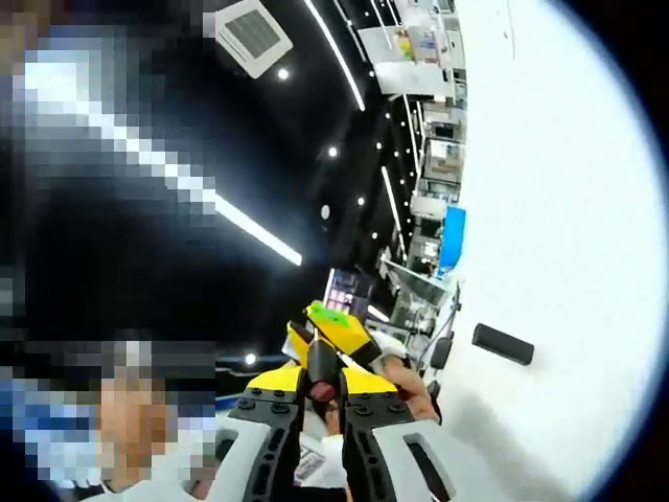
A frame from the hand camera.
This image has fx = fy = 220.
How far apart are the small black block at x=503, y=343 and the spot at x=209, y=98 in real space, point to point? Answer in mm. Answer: Around 2749 millimeters, point to point.
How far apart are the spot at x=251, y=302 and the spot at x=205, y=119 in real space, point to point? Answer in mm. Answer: Around 2479 millimeters, point to point.
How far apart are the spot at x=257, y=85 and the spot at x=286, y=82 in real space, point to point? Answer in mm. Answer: Around 540 millimeters, point to point.
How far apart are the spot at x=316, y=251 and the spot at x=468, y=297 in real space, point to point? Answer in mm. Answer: Around 3484 millimeters, point to point.
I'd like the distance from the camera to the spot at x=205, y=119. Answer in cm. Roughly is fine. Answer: Roughly 172 centimeters.
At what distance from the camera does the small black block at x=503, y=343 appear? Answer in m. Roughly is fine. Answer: It's about 0.10 meters away.
